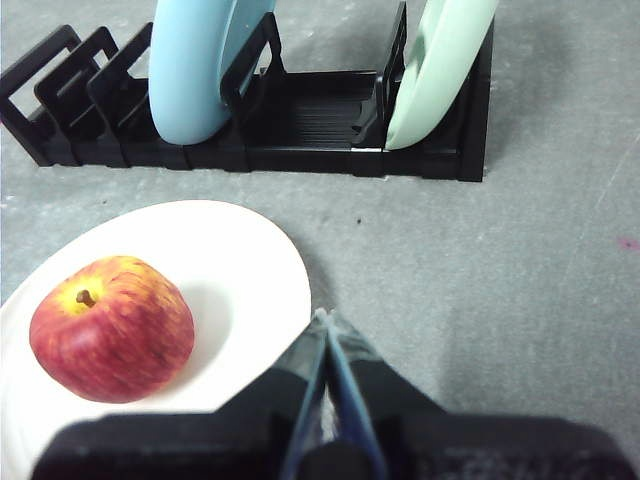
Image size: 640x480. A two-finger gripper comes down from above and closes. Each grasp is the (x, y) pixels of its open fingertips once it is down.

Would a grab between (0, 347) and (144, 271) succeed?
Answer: No

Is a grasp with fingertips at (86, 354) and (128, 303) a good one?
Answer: No

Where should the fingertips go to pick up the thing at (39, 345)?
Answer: [[48, 402], [184, 271]]

